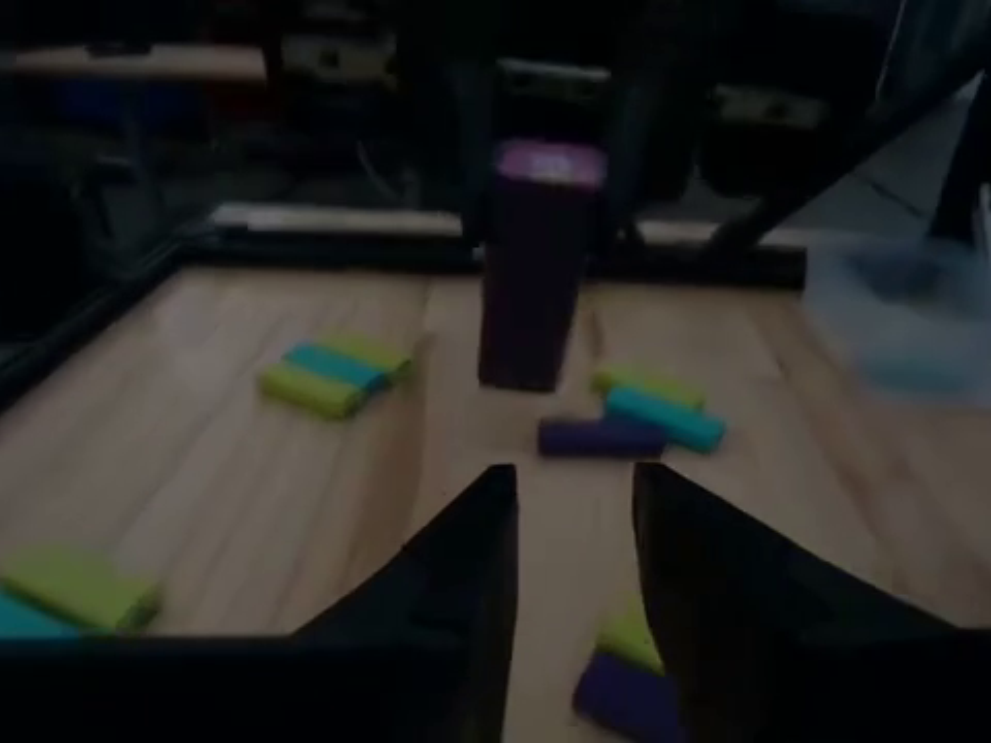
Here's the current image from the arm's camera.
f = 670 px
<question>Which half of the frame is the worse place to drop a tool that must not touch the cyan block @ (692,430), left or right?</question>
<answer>Right.</answer>
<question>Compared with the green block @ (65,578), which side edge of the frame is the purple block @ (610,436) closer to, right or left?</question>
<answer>Right.</answer>
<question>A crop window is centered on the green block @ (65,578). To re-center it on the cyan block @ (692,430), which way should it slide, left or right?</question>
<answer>Right.</answer>
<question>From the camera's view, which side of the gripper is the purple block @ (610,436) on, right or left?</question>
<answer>Right.</answer>
